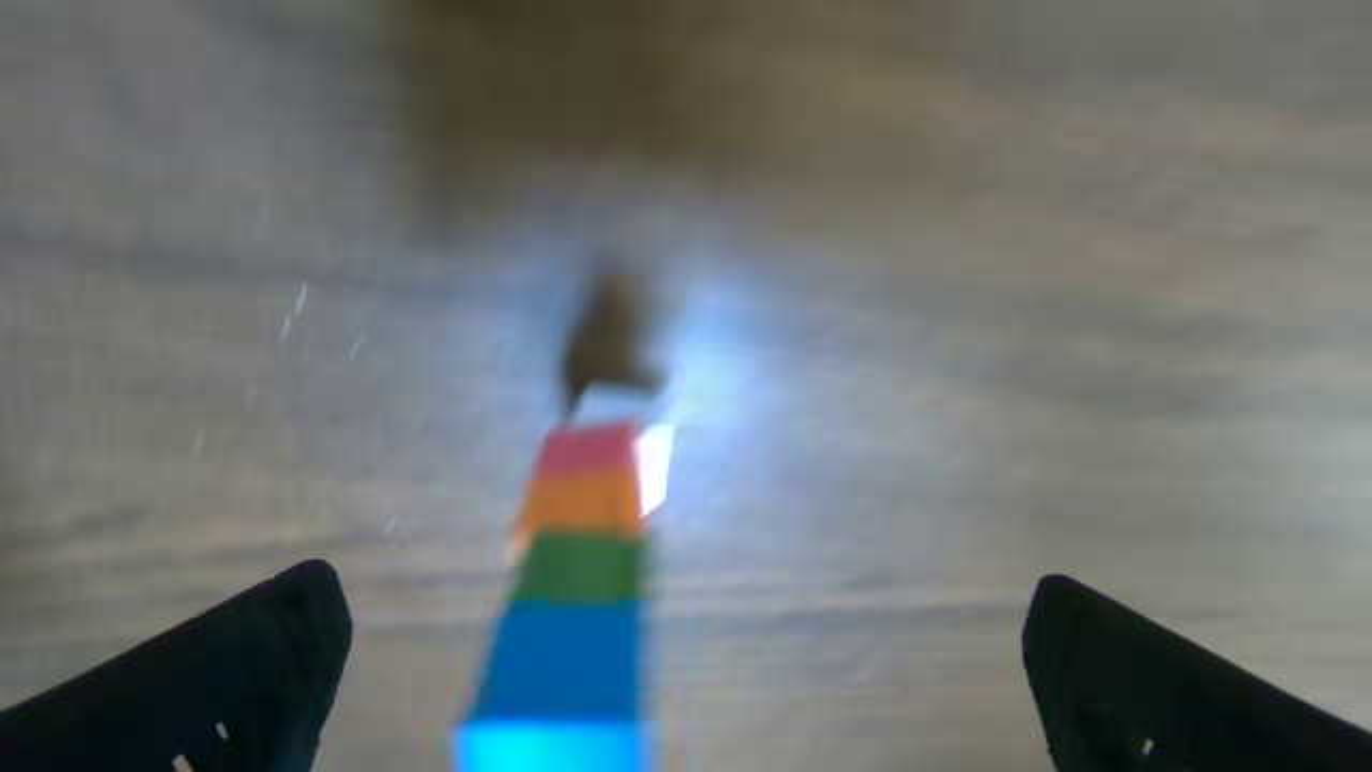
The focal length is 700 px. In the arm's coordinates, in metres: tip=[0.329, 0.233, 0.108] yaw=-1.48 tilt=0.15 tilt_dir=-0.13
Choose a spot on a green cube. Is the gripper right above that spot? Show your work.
Green cube: pixel (584, 567)
Going straight down, the gripper lands at: (676, 356)
Gap right in the picture ≈ -0.019 m
Gap up in the picture ≈ -0.017 m
Picture right, in the arm's axes = (cos(yaw), sin(yaw)) = (cos(-1.48), sin(-1.48)) = (0.091, -0.996)
Picture up, in the arm's axes = (-sin(yaw), cos(yaw)) = (0.996, 0.091)
Move = gap right × picture right + gap up × picture up = -0.019 × (0.091, -0.996) + (-0.017) × (0.996, 0.091) = (-0.019, 0.017) m
Goal = tip + move = (0.329, 0.233) + (-0.019, 0.017) = (0.310, 0.250) m
Length of the move = √((-0.019)² + 0.017²) = 0.025 m
Lined up (within 0.02 m)? 0.025 ≥ 0.02, so no
